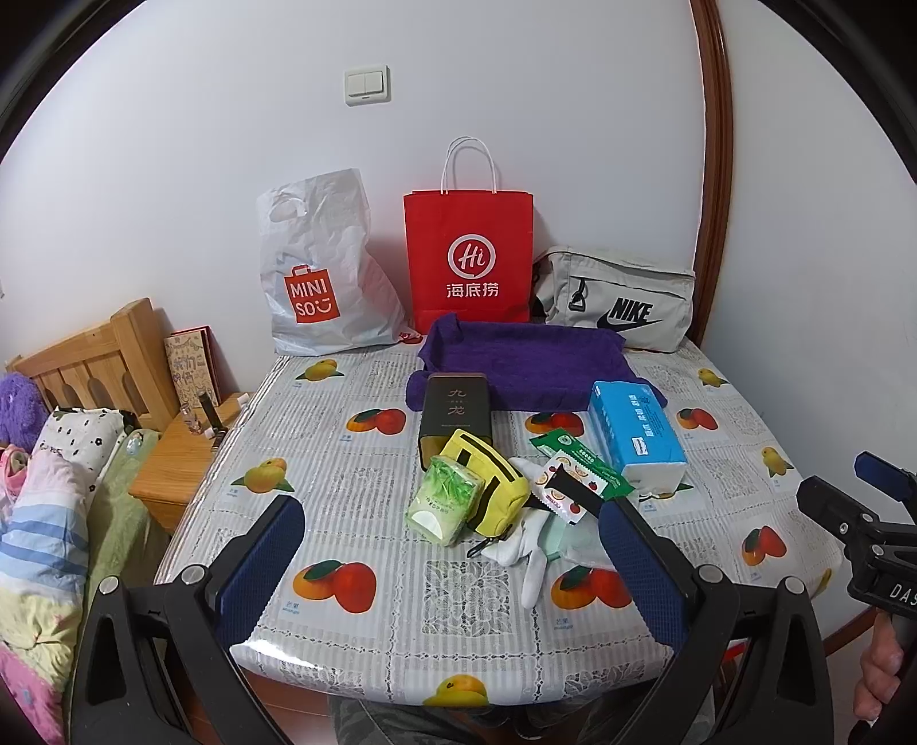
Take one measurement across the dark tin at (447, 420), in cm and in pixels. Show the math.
Real span: about 7.9 cm
Edge pixels: (420, 422), (491, 417)
Span in the image = sqrt((491 - 420)^2 + (422 - 417)^2) = 71 px
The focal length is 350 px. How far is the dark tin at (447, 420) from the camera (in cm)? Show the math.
Distance from the camera = focal length * real span / span in the image = 350 * 7.9 / 71 = 38.9 cm
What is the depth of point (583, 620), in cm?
25.6
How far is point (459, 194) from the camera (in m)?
0.53
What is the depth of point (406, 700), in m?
0.21
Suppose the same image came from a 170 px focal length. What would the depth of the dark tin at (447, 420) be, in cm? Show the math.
Distance from the camera = focal length * real span / span in the image = 170 * 7.9 / 71 = 18.9 cm
